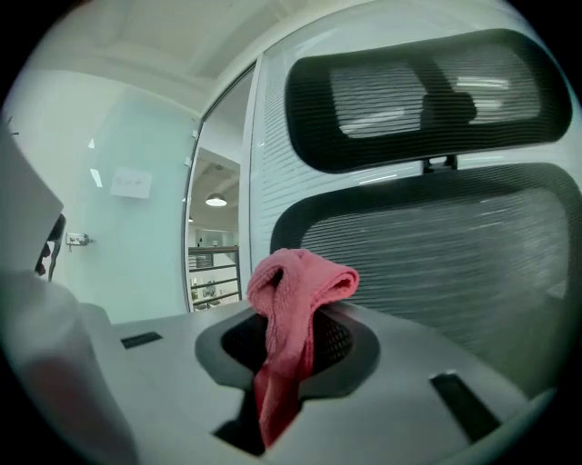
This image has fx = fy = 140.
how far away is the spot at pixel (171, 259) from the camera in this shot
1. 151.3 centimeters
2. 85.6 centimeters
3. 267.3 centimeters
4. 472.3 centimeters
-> 2.
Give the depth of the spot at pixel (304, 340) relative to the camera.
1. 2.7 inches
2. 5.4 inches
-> 1.
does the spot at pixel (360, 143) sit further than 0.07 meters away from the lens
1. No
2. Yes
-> 2.
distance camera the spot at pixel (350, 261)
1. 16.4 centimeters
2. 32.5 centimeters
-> 1.
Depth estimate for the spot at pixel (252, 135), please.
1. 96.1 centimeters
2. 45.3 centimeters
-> 2.
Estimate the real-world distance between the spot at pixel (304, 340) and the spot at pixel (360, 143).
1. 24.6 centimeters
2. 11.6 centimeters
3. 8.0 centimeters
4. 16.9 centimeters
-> 4.
